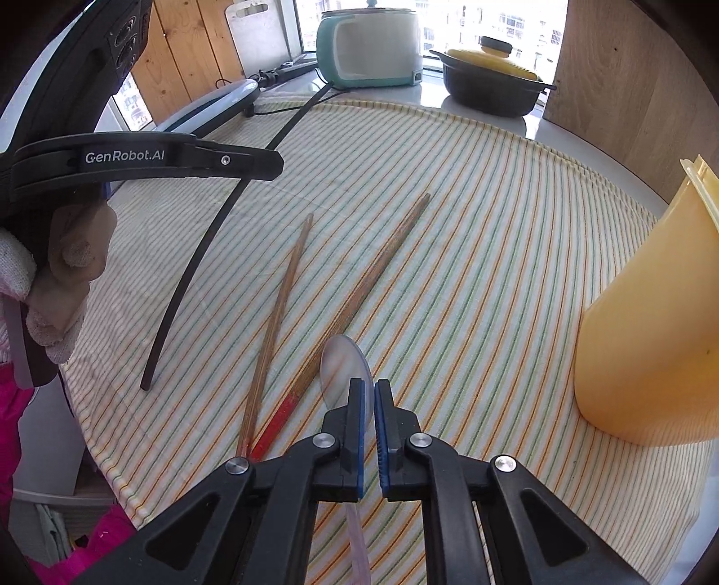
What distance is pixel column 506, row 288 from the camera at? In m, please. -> Looks like 0.165 m.
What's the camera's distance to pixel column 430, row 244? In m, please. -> 0.183 m.
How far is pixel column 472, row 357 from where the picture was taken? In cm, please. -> Its depth is about 14.7 cm.
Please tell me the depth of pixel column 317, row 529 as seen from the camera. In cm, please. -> 11.0 cm or so.
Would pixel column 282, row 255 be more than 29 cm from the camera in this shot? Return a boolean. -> False
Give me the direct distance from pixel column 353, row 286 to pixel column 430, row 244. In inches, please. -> Approximately 2.5 in.
